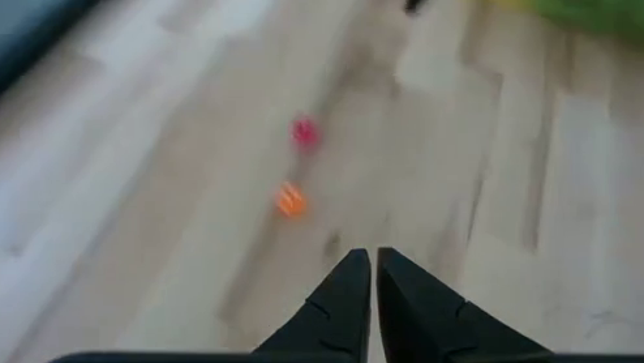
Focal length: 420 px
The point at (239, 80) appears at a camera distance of 35 cm.
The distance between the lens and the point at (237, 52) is 37 cm.
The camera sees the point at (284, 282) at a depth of 26 cm.
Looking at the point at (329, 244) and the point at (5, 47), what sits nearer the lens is the point at (329, 244).
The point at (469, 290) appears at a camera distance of 26 cm.
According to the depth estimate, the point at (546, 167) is 31 cm from the camera.
